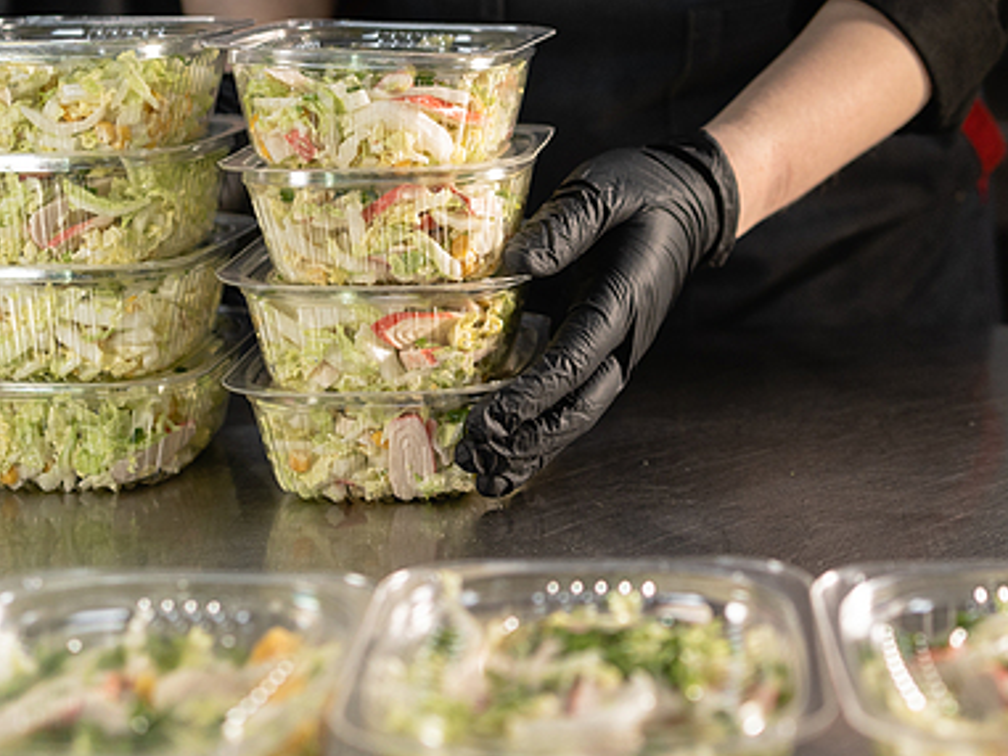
The distance between the lens and the black latex glove @ <609, 289> is 1.1 meters.
In the real scene, the shirt cuff @ <924, 17> and the black latex glove @ <609, 289> are separated by 0.3 meters, point to point.
